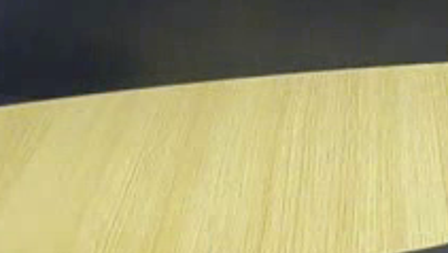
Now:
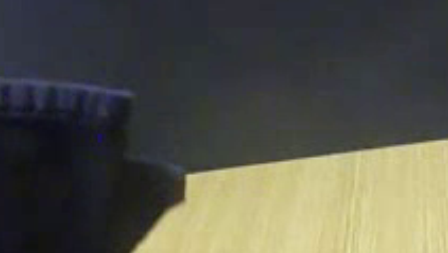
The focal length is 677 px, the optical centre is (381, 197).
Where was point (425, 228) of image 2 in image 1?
out of view
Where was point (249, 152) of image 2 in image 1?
[336, 59]
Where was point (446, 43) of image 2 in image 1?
out of view
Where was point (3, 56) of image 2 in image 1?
out of view
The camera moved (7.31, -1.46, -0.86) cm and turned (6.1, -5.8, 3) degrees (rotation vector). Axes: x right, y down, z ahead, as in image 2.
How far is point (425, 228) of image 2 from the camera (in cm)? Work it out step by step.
Match in image 1: out of view, so can't triangulate
Depth ~ 26.2 cm
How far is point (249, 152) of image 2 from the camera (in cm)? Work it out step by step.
Match in image 1: (336, 59)
Lens distortion: too large to triangulate
Depth ~ 33.0 cm
